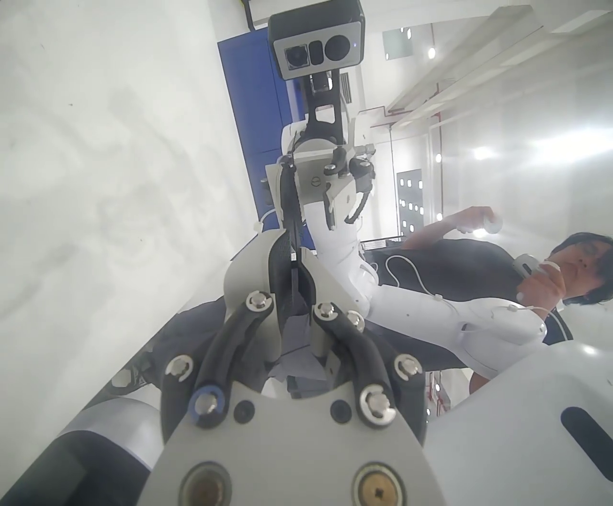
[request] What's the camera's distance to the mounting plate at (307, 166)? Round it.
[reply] Looks like 20 cm.
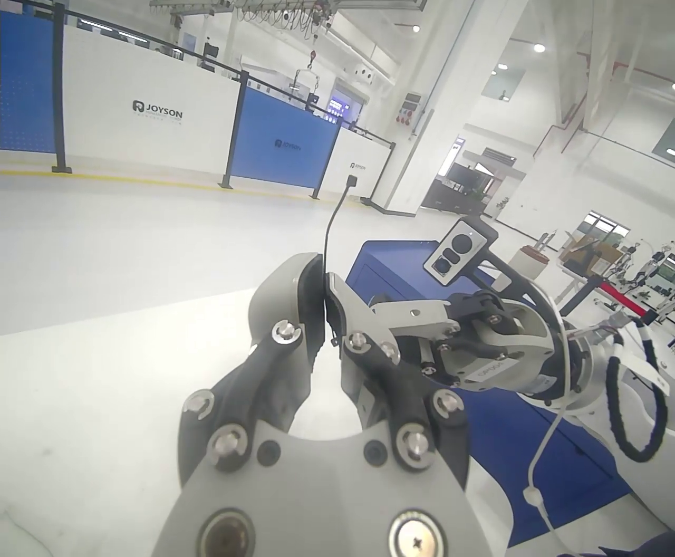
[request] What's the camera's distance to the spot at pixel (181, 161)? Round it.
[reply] Looks like 257 cm.
